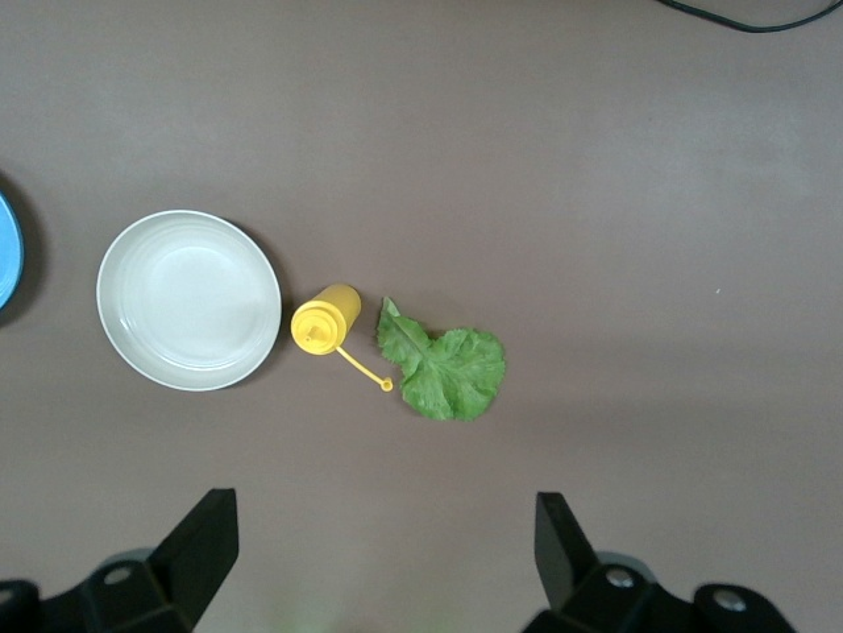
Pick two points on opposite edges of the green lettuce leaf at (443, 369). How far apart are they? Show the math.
Actual size ≈ 14.0 cm
Endpoints: (381, 347), (496, 388)
Apparent size = √((496 − 381)² + (388 − 347)²) = 122 px
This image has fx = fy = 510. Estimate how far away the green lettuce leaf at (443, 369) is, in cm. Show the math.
Depth = focal length × actual size ÷ apparent size = 510 × 14.0 ÷ 122 = 58.5 cm
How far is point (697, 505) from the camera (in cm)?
62.9
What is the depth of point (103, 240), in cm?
55.4
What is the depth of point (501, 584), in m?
0.646
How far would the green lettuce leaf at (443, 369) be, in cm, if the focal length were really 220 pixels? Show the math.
Depth = focal length × actual size ÷ apparent size = 220 × 14.0 ÷ 122 = 25.2 cm
